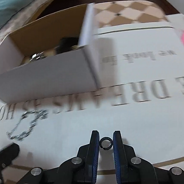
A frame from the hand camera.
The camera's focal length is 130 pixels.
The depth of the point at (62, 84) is 159 mm.
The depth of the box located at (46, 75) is 143 mm.
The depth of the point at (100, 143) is 126 mm.
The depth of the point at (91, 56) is 130 mm.
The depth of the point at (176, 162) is 100 mm.
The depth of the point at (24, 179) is 54 mm.
